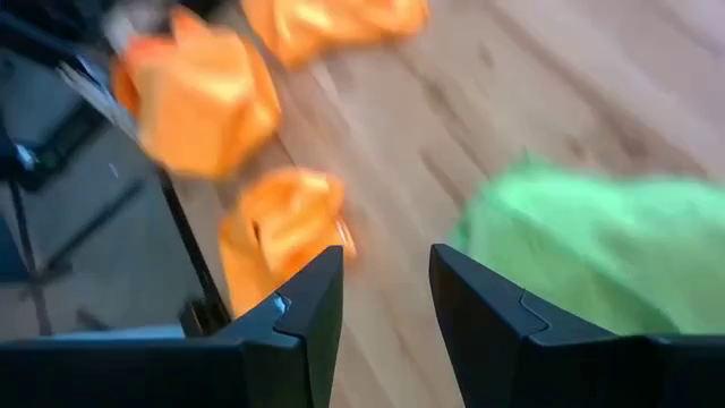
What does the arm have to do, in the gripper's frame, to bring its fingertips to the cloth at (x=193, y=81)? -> 7.7 inches to the left, 1.5 inches up, 13.1 inches forward.
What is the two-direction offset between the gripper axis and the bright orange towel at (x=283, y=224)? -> 3.8 inches to the left, 4.6 inches down.
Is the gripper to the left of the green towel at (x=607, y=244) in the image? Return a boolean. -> True
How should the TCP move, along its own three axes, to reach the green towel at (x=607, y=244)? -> 5.5 inches to the right, 1.8 inches down, 4.0 inches forward.
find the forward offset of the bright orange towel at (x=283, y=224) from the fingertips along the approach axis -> Approximately 11.3 inches.
